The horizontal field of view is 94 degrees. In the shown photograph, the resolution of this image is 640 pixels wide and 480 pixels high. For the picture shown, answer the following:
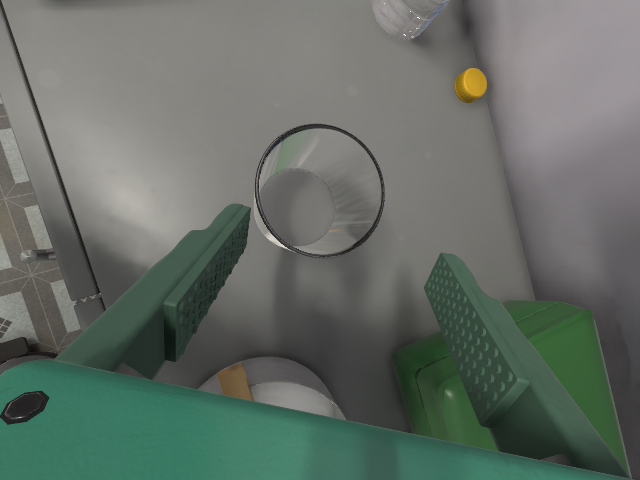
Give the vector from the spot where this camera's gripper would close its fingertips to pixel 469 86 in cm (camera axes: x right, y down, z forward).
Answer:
(14.1, -15.9, 15.6)

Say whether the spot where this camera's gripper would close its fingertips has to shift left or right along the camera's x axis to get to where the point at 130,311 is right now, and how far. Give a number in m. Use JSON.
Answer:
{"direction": "left", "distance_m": 0.054}

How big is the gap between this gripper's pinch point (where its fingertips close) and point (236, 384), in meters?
0.118

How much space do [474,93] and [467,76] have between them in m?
0.018

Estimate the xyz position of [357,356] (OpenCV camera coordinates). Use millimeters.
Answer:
(35, 108, 277)

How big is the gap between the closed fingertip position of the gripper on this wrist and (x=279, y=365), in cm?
13.8

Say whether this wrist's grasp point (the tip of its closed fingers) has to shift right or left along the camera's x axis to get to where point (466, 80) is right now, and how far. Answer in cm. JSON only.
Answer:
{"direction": "right", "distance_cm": 13.8}

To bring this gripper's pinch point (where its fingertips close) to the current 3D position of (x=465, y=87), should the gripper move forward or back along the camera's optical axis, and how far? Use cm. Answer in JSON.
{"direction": "forward", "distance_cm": 15.5}

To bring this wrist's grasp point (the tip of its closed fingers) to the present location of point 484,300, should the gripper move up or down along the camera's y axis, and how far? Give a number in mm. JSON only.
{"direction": "down", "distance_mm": 19}

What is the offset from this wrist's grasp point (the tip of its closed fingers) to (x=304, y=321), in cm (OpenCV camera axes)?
(-2.4, 6.9, 11.8)

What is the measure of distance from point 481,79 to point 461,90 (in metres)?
0.024

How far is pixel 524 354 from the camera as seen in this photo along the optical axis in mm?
87

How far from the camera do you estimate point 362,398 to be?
277 millimetres

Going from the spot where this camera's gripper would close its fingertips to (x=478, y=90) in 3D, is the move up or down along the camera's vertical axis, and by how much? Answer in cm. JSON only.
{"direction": "up", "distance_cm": 15.7}

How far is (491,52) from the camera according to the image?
0.304 m

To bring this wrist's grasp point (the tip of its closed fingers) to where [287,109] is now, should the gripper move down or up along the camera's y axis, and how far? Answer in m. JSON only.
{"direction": "up", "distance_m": 0.119}

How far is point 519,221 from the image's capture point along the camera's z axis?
1.080 feet

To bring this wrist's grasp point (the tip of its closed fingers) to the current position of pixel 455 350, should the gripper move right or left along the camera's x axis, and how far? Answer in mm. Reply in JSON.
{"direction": "right", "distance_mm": 40}

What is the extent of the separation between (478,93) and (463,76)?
0.92 inches

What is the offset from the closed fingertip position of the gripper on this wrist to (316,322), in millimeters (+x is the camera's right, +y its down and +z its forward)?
(-14, 70, 121)
